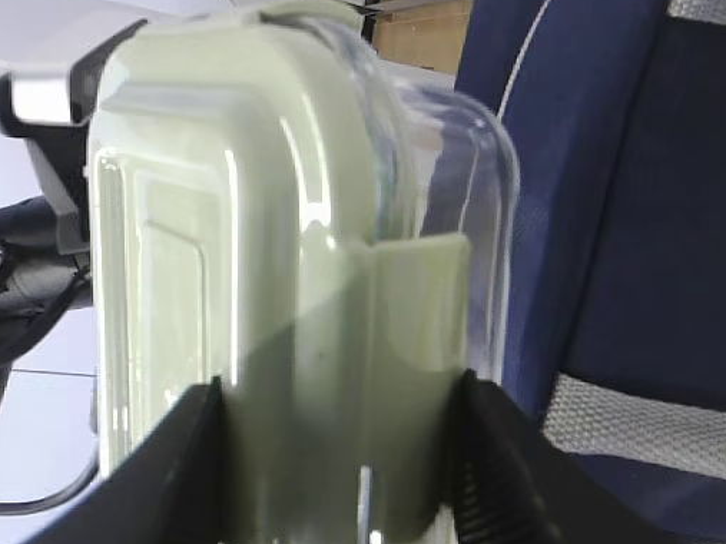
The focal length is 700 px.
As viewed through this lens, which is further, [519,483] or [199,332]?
[199,332]

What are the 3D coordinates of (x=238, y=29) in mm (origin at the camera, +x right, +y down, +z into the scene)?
(-19, -37, 108)

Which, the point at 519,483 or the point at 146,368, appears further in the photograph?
the point at 146,368

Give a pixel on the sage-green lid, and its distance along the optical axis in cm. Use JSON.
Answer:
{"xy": [298, 242], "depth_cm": 9.8}

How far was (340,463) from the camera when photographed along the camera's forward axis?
0.330ft

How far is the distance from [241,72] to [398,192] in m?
0.030

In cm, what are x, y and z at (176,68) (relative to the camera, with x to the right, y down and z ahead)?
(-3.1, -3.4, 11.8)

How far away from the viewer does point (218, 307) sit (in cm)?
10.7

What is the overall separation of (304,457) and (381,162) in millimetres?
44

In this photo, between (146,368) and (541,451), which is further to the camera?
(146,368)

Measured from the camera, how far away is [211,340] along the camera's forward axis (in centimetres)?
11.2

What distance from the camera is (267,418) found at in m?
0.103

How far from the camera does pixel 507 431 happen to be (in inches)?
3.75

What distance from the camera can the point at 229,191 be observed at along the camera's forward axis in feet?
0.326

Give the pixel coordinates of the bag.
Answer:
(688, 169)

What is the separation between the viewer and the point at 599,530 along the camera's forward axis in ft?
0.244

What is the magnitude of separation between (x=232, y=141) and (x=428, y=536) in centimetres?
6.7

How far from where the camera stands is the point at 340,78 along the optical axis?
10.1 centimetres
